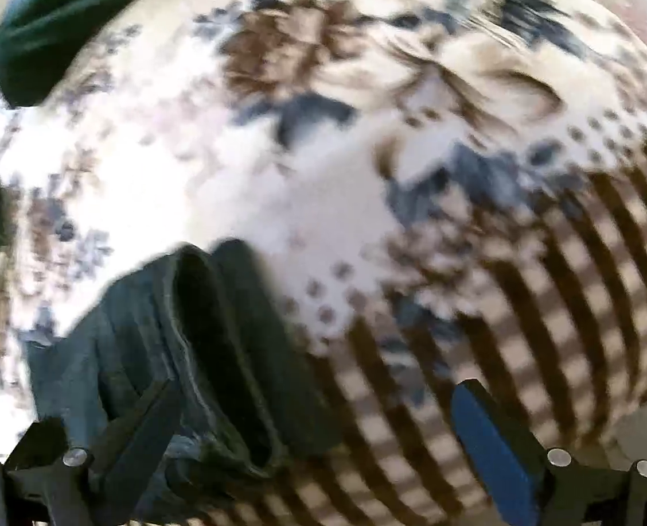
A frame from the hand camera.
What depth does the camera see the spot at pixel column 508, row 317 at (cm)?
20.1
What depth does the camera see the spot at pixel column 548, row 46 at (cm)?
22.3
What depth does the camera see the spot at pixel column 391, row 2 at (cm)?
28.8
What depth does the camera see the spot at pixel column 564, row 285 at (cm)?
19.2
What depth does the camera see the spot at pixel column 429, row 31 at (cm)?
26.4
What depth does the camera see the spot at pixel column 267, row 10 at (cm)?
35.6
